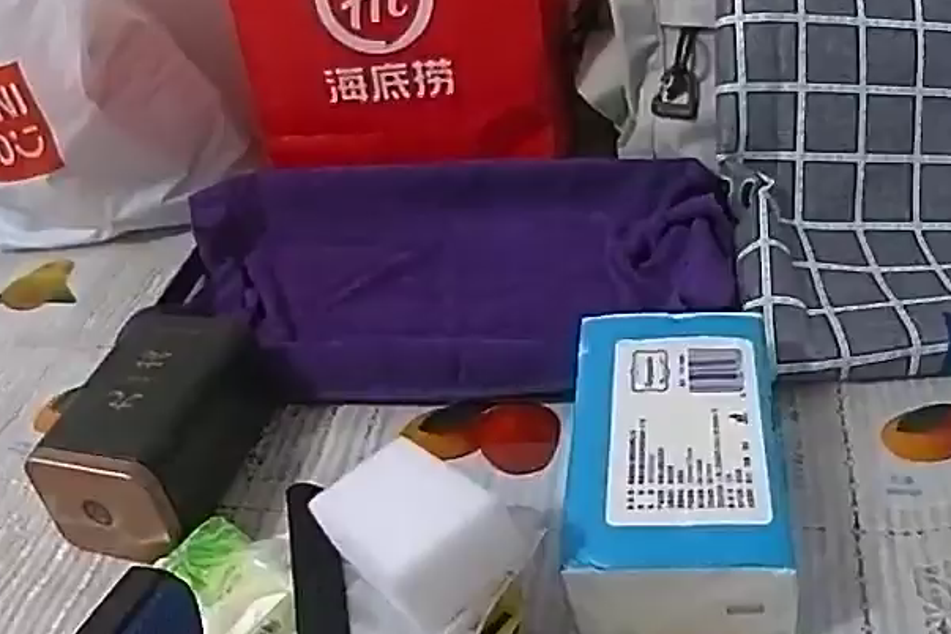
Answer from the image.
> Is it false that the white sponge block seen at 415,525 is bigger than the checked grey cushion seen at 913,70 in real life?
Yes
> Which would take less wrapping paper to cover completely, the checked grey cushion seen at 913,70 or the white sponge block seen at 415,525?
The white sponge block
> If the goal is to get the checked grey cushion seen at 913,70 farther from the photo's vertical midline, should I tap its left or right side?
Left
